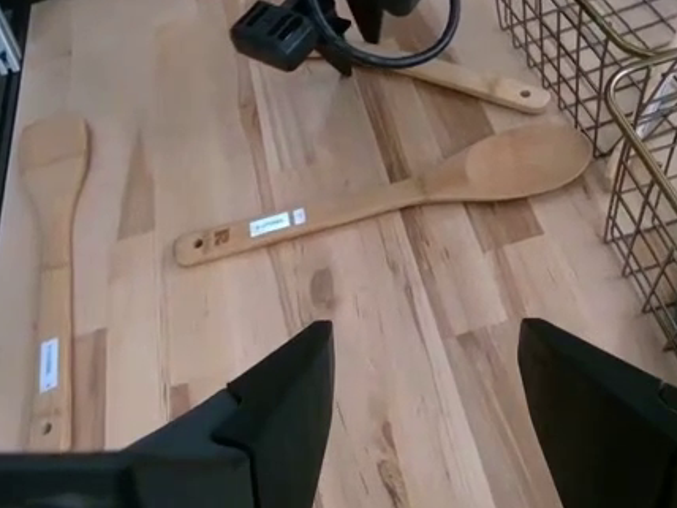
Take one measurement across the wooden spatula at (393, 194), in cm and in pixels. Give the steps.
True size ≈ 31.1 cm
Endpoints: (175, 249), (589, 145)
Size in pixels = √((589 − 175)² + (249 − 145)²) = 427 px
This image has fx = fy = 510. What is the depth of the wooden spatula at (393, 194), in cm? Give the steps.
Depth = focal length × true size ÷ size in pixels = 510 × 31.1 ÷ 427 = 37.1 cm
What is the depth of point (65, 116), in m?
0.458
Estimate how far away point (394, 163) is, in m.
0.388
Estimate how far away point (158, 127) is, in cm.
44.1
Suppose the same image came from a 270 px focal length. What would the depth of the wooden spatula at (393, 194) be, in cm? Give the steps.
Depth = focal length × true size ÷ size in pixels = 270 × 31.1 ÷ 427 = 19.7 cm
